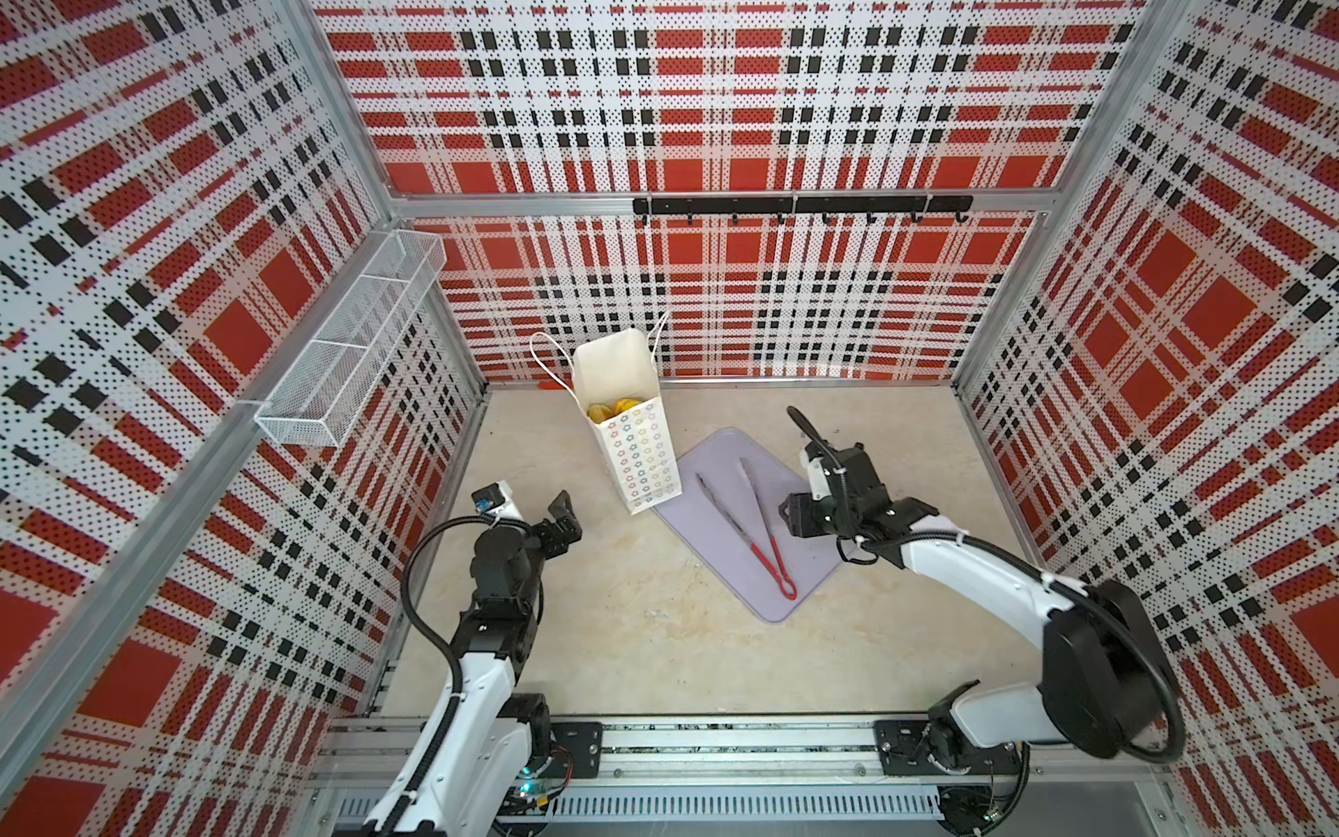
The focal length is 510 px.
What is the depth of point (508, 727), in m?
0.63
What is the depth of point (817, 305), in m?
1.13
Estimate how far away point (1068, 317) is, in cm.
92.1
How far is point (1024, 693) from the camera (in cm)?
52.2
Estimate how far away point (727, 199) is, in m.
0.91
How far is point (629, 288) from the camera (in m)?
1.08
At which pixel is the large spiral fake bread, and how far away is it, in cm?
(600, 412), 97.5 cm
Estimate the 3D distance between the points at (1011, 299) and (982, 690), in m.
0.78
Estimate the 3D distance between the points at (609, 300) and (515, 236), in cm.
22.2
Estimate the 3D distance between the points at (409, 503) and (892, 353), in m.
1.11
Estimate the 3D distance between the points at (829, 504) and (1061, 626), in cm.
34.4
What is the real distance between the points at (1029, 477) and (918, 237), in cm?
53.1
